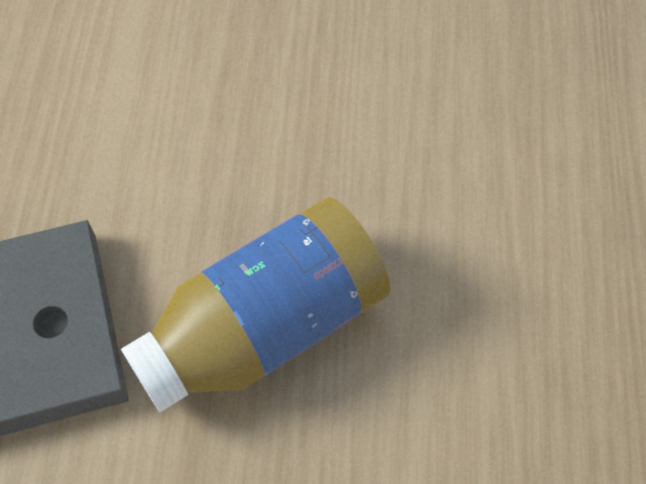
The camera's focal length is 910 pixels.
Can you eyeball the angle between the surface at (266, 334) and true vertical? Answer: 45 degrees
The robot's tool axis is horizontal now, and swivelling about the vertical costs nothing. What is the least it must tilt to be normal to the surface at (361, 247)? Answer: 67 degrees
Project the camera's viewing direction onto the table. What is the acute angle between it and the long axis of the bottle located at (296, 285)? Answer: 55 degrees
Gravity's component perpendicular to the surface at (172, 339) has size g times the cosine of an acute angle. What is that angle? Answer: 31 degrees
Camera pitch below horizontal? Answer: 64 degrees
